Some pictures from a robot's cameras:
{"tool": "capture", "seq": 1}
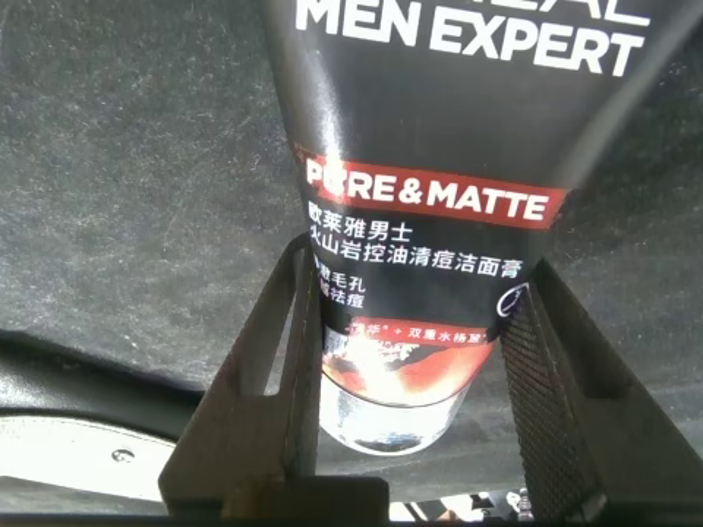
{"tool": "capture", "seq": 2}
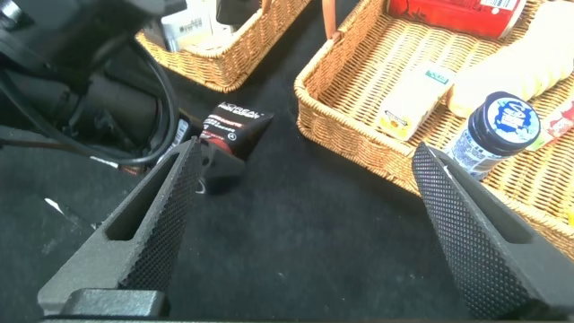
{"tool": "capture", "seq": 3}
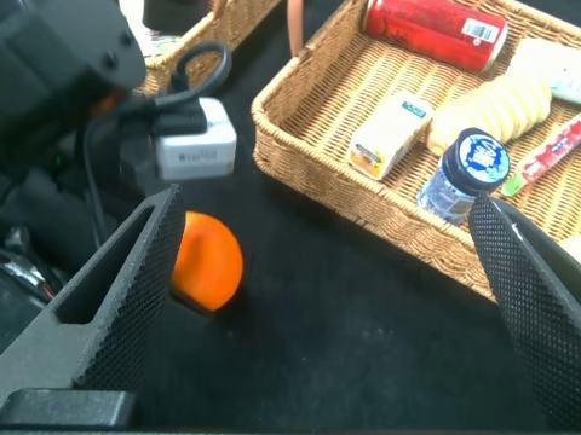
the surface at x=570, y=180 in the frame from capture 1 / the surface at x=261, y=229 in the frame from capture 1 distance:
8.2cm.
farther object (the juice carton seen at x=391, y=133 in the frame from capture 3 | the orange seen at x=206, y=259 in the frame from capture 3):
The juice carton.
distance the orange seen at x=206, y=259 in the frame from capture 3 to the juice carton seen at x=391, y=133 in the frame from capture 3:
20.3cm.
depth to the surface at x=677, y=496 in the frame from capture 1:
6.2cm.
